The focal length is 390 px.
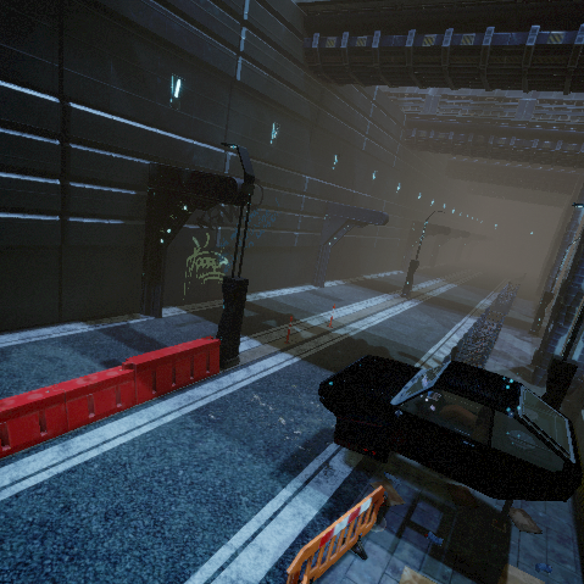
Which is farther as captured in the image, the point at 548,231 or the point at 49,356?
the point at 548,231

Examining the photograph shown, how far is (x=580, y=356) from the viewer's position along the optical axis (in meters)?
12.8

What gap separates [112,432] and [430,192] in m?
40.6

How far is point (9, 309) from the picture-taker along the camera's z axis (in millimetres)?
10384

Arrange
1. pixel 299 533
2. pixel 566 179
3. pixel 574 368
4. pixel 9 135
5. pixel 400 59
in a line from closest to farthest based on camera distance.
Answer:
pixel 299 533 → pixel 574 368 → pixel 9 135 → pixel 400 59 → pixel 566 179

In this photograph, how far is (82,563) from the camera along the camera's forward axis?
4.59 m

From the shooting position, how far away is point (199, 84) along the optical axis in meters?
13.7

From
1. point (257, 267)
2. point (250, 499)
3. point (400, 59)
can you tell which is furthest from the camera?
point (257, 267)

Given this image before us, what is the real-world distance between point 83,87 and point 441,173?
127ft

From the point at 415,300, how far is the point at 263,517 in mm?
21362

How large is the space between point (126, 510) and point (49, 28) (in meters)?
10.7

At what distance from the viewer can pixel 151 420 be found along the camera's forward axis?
25.3 ft

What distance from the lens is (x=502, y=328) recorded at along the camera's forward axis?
858 inches

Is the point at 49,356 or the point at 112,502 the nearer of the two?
the point at 112,502

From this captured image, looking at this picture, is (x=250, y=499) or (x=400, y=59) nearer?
(x=250, y=499)

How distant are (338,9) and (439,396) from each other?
16.1 m

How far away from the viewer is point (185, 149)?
1361 cm

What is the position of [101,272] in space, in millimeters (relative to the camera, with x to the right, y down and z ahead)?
(-5879, -552, 12335)

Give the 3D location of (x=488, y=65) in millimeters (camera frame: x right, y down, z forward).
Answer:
(6858, -7825, 14149)

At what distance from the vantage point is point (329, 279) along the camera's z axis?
26794mm

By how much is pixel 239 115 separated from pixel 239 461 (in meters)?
13.1

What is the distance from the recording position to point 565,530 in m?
6.54

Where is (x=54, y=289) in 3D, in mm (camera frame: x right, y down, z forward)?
(-6707, -21, 11243)
